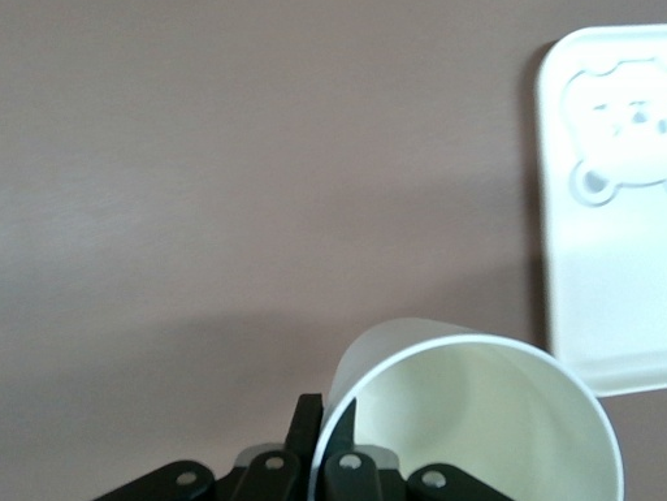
Of the white cup at 471,440 and the surface at 308,352, which one is farther from the camera?
The surface at 308,352 is further.

What depth would a depth sensor at the camera report for the surface at 20,91?
It's roughly 281 millimeters from the lens.

please estimate depth for the surface at 408,130
That's 296 millimeters.

Guess how far the surface at 252,56 is from the lens.
It's 288 millimeters away.

How far away from the viewer does the surface at 306,276 sit?
That's 298 millimeters.

Between the white cup at 471,440 and the surface at 408,130, what's the distance?
Somewhere around 178 millimeters.

Would you say the surface at 38,181 sits under 700 millimeters away from the camera? True or false?
True

Is the gap between the camera and the surface at 129,109 smaller than 650 millimeters? True or false?
True

